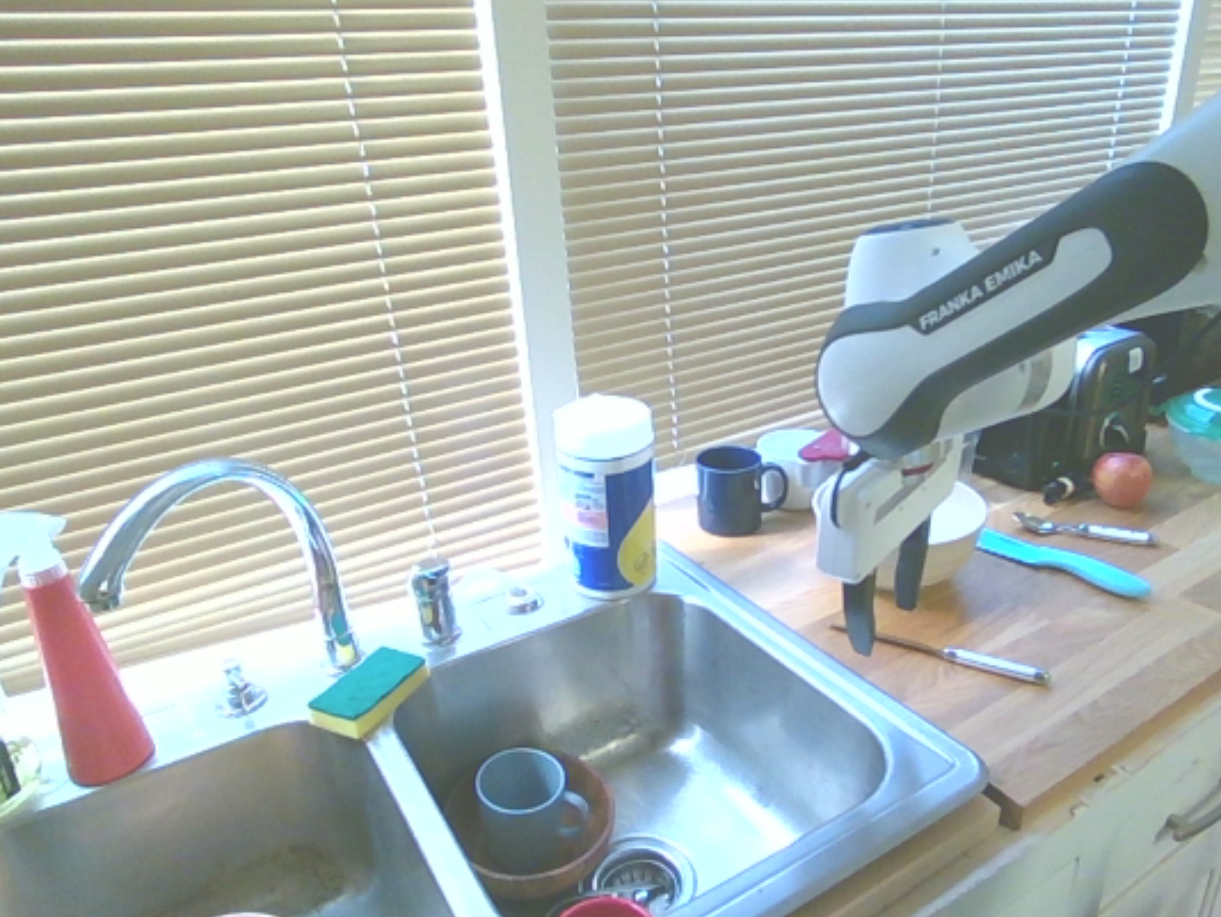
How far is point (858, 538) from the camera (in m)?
0.667
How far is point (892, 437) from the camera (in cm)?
54.6
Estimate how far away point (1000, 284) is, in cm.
46.4
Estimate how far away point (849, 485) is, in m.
0.666
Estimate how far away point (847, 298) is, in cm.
66.4
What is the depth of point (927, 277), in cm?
62.1
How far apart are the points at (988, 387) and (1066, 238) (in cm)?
13.2
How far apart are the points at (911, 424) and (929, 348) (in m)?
0.049
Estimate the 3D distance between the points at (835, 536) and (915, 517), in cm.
11.4
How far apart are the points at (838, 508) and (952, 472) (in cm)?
18.0
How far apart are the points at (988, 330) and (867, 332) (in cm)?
8.0
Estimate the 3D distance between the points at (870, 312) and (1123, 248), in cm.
15.7
